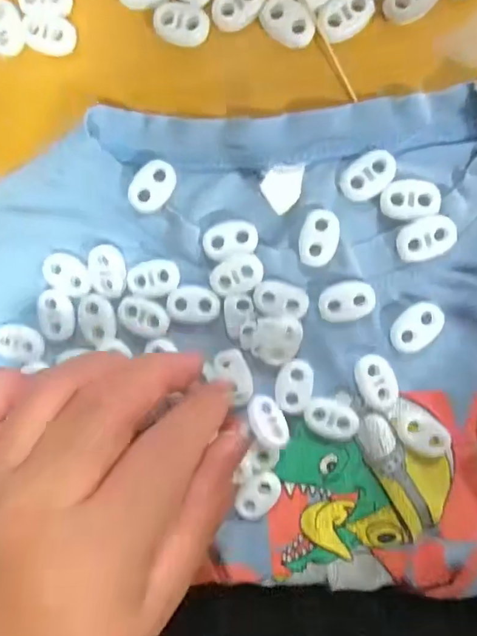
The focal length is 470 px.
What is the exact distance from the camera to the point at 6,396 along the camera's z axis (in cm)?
15.9

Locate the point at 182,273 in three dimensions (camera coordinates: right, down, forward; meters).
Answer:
(-0.023, -0.018, 0.194)

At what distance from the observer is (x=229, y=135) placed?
0.189 m

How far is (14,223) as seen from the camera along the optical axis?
201 millimetres

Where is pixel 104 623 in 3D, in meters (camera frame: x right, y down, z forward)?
(-0.040, 0.091, 0.143)

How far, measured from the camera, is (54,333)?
0.662ft

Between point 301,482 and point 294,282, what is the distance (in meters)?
0.085

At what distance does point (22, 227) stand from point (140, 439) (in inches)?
4.26

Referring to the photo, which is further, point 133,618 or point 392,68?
point 392,68

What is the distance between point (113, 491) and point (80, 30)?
0.585 feet

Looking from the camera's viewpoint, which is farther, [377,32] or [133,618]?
[377,32]

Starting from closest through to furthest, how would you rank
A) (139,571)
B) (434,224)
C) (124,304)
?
(139,571) < (434,224) < (124,304)

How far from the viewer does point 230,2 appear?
18.1cm

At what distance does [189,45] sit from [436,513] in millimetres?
214

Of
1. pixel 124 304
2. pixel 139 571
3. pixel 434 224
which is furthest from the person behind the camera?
pixel 124 304

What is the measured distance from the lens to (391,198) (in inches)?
7.10

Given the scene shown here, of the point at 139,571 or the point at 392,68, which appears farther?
the point at 392,68

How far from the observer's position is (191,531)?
0.161 meters

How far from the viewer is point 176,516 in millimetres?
154

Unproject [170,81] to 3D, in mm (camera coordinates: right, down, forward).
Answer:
(-28, -97, 192)

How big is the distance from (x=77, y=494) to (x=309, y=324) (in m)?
0.104

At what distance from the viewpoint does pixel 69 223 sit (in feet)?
0.651

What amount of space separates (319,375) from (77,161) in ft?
0.433
